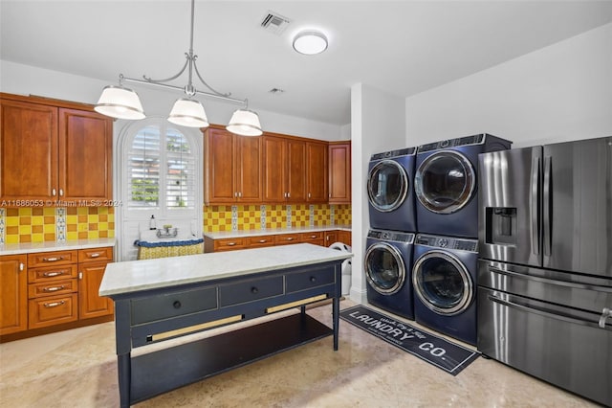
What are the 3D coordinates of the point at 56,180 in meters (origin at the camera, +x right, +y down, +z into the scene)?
(-2.55, -0.24, 2.91)

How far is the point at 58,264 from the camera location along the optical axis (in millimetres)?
2773

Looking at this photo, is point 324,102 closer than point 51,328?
No

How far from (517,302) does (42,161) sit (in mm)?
4463

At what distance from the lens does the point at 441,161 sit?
109 inches

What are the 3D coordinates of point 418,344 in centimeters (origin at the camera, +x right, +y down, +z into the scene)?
(102, 127, 257)

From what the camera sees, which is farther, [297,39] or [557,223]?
[297,39]

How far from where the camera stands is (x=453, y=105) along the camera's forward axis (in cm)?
350

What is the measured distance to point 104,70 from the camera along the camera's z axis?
10.4 ft

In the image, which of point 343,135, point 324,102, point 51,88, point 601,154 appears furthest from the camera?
point 343,135

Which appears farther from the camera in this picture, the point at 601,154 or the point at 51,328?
the point at 51,328

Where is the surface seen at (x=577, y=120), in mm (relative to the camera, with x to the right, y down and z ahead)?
(2464, -761, 2578)

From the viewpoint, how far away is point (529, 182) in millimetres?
2096

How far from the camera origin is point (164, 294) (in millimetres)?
1629

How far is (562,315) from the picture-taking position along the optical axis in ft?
6.36

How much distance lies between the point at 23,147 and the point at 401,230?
12.9ft

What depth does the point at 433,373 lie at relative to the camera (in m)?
2.16

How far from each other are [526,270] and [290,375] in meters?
1.94

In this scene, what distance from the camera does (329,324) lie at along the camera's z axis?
2992 millimetres

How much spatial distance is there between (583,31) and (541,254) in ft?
6.84

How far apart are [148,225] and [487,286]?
380 cm

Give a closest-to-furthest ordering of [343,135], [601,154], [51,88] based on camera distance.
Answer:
[601,154], [51,88], [343,135]

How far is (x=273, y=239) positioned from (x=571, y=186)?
125 inches
